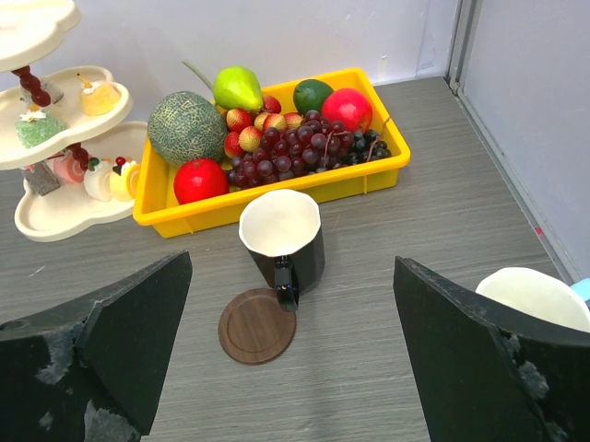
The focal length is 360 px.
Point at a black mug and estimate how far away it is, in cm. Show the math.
Position in the image: (279, 223)
Opposite edges: (263, 195), (317, 284)
Span in the image = √((317 - 263)² + (284 - 195)²) = 104 px
Actual span ≈ 11.7 cm
Depth = focal length · actual span / span in the image = 360 · 11.7 / 104 = 40.5 cm
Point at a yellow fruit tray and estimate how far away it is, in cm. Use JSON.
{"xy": [336, 188], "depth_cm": 48.8}
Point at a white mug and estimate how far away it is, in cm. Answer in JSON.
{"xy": [527, 290], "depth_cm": 28.9}
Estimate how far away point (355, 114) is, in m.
0.53
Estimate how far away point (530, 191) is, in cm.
51.2
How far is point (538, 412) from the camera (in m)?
0.06
